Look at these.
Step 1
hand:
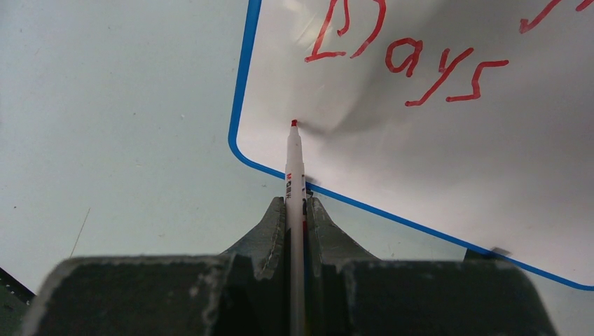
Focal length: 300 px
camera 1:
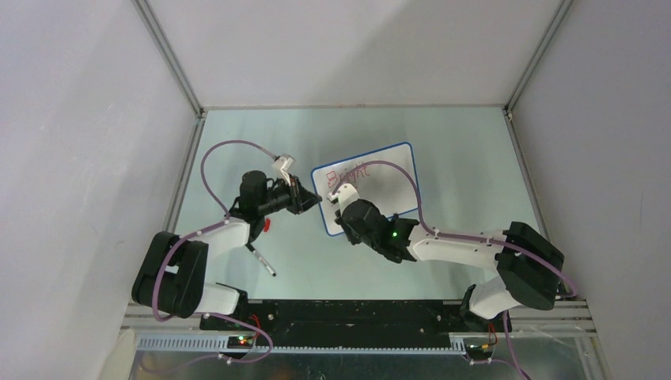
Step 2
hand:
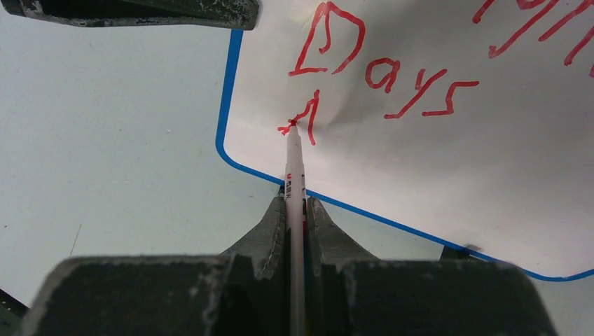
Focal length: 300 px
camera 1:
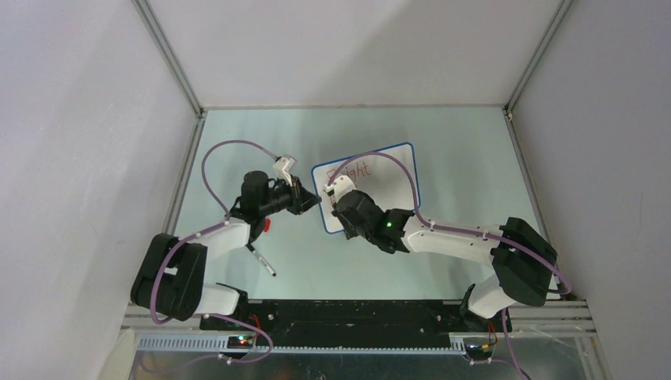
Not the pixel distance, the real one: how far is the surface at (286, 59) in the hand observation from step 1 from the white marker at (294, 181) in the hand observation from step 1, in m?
0.063

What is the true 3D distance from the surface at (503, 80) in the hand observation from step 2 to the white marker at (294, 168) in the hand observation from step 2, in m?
0.103

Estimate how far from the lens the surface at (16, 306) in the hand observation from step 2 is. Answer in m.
0.217

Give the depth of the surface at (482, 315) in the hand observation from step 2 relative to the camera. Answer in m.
0.031

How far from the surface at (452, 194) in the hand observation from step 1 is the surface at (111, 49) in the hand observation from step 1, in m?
0.261

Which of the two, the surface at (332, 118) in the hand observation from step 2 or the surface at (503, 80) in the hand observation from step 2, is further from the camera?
surface at (332, 118) in the hand observation from step 2

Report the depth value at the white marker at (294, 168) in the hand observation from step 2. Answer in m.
0.143

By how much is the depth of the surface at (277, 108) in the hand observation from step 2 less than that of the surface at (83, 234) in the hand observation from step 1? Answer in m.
0.043

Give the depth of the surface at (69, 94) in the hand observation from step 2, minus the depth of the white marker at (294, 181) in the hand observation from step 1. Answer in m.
0.084

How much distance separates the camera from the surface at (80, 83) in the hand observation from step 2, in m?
0.221

